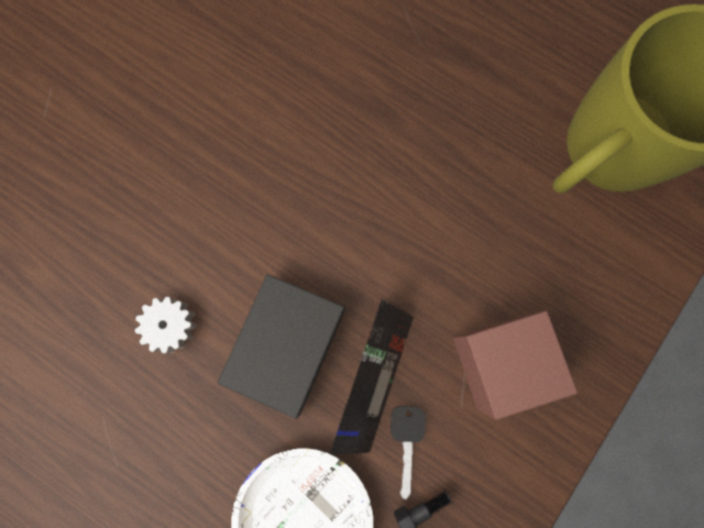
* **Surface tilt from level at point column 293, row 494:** 0°
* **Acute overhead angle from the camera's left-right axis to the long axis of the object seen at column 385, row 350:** 71°
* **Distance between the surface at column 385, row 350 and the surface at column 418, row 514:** 98 mm
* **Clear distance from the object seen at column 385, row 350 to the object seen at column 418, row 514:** 35 mm
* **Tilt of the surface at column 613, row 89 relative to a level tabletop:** 90°
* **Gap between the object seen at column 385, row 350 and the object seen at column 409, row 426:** 5 mm
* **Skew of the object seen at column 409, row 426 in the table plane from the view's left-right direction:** 86°
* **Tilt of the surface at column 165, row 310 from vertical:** 89°
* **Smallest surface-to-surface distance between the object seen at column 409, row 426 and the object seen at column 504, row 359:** 32 mm
